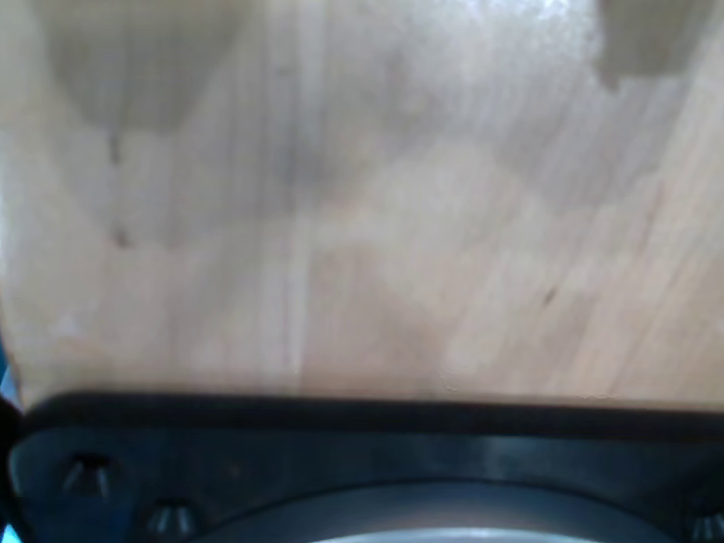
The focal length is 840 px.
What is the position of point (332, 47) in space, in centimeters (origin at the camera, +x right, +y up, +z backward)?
(-0.3, 2.5, -9.6)

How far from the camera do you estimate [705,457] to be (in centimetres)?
14.5

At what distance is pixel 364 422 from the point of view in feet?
0.451

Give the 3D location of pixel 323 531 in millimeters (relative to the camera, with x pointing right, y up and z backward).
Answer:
(-6, -43, -142)

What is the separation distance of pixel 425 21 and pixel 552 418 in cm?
7.5

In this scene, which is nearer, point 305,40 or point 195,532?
point 305,40

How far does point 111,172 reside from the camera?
0.349 feet

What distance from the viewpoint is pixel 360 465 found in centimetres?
14.2

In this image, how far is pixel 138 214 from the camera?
0.111m

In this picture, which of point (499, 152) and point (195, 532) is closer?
point (499, 152)

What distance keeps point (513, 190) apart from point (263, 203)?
0.108ft

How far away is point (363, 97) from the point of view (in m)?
0.100

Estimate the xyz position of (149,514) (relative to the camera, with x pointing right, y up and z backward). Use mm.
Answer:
(-37, -42, -148)

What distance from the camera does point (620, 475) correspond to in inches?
5.80

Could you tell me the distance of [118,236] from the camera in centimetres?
11.3

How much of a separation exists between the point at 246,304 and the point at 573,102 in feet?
0.176

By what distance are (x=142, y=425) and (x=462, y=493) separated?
0.054m

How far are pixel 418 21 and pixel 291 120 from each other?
0.064 ft

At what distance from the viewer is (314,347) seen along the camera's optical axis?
13.0 cm

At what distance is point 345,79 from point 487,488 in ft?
0.258
